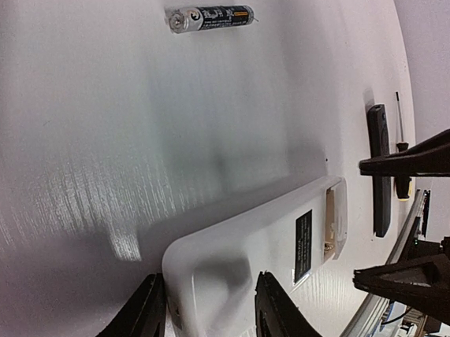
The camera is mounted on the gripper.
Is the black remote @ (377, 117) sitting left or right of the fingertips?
right
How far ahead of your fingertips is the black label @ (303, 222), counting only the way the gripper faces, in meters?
0.04 meters
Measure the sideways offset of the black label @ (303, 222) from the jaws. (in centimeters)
right by 5 centimeters
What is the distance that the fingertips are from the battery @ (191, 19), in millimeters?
102 millimeters
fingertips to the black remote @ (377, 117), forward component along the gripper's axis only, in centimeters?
16 centimeters
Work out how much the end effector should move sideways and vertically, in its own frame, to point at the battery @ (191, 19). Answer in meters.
left by 0.01 meters, up by 0.09 meters
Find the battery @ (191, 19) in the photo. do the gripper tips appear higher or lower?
lower
